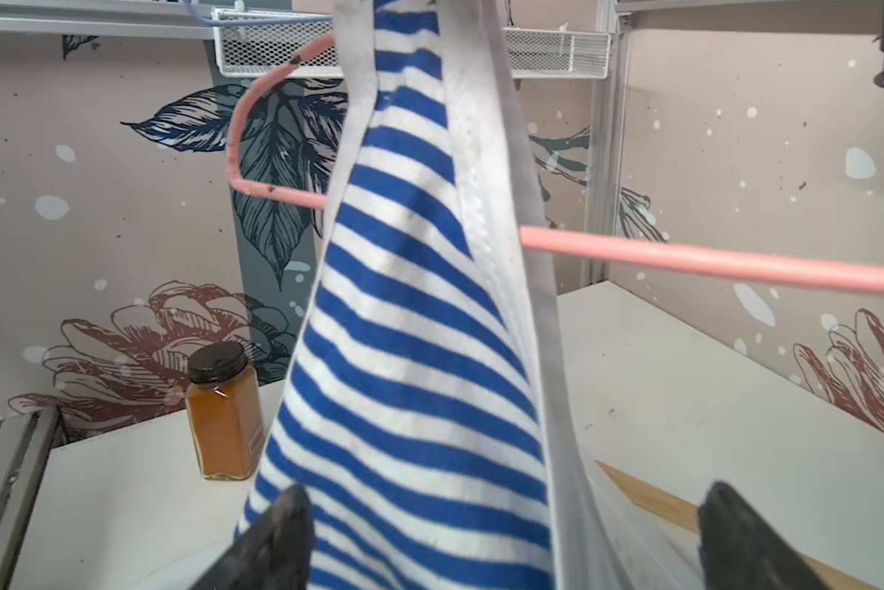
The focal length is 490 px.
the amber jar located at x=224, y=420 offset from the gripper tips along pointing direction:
236 mm
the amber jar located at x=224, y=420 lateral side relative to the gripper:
left
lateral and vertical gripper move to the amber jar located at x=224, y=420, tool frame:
236 mm to the left and 233 mm down
